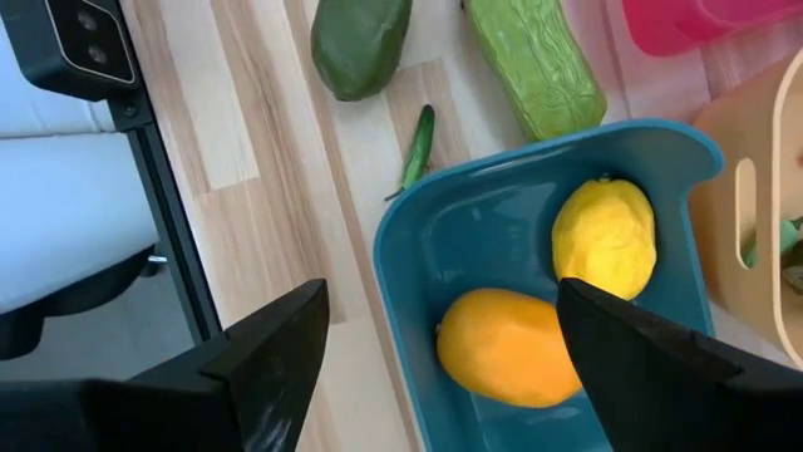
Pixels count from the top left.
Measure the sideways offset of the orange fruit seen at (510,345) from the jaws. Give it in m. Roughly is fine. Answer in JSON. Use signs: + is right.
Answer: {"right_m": 0.04}
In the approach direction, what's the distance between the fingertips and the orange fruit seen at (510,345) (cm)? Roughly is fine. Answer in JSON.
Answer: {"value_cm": 7}
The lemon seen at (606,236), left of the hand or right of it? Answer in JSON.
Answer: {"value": "right"}
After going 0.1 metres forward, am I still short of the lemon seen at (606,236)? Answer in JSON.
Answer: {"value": false}
